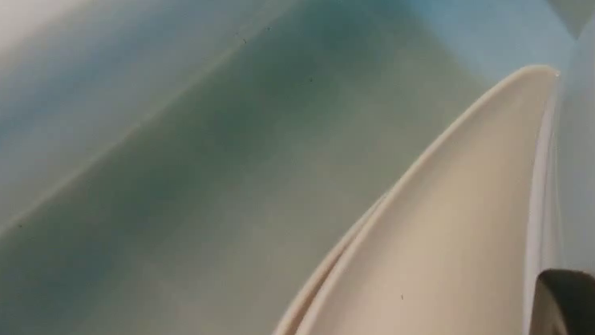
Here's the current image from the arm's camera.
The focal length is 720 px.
**Question:** Work out how far the spot at (129, 122) is from the camera's viewpoint.
**Answer:** 25.4 cm.

**Question:** The spot at (35, 231) and the spot at (361, 158): which one is nearer to the camera?
**Answer:** The spot at (35, 231).

**Question:** How far back from the lens is the spot at (171, 331)?
**Answer:** 24.2 cm.

**Question:** What's the camera depth reading for the spot at (501, 70)?
**Answer:** 36.3 cm.

**Question:** What's the camera's distance to the spot at (211, 148)?
**Answer:** 26.9 cm.

**Question:** How far off is the spot at (361, 158) from the spot at (211, 148)?
**Answer:** 6.9 cm.

**Question:** At what distance from the camera does the spot at (265, 292) appear?
**Answer:** 26.4 cm.

